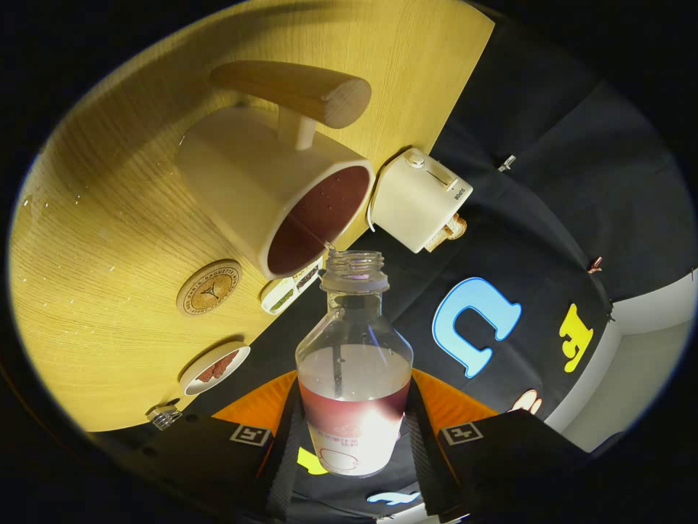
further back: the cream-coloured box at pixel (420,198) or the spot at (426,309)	spot at (426,309)
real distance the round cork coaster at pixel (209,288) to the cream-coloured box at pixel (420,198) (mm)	363
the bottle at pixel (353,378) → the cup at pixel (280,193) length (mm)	100
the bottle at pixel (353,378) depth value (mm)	93
